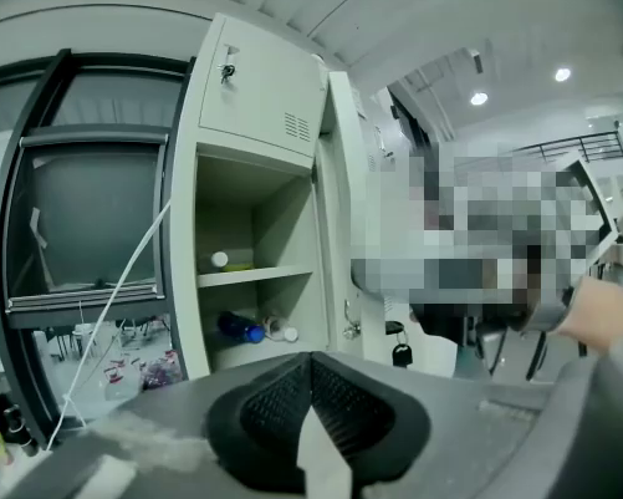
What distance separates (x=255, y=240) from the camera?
68.1cm

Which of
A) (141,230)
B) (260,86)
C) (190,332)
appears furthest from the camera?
(141,230)

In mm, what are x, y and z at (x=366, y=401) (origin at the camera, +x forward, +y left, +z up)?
(61, -22, -60)

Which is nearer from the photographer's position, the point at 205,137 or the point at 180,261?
the point at 180,261

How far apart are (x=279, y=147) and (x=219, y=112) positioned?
128 mm

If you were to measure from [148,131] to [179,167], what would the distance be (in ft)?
3.036

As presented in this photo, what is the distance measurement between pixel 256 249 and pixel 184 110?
1.651 ft

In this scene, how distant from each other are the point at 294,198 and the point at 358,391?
1.549 ft

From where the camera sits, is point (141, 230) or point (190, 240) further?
point (141, 230)

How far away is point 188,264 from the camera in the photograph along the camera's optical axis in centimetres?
22.4

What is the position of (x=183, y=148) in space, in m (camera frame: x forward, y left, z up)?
(0.230, 0.190, 0.154)

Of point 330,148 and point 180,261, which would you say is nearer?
point 180,261

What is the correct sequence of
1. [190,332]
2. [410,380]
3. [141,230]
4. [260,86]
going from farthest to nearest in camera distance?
[141,230] > [260,86] > [190,332] > [410,380]

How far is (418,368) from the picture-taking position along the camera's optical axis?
70.7cm

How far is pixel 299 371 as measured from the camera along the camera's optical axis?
3.40 inches

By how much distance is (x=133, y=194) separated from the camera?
2.224 feet

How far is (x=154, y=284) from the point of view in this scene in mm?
690

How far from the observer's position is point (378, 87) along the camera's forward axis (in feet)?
4.385

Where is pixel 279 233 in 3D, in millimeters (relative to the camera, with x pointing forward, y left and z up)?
(554, 96, 49)

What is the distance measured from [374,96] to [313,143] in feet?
7.348

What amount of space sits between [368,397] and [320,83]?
0.690 meters

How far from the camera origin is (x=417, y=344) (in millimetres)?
699

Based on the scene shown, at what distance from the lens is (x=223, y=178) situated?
391 mm
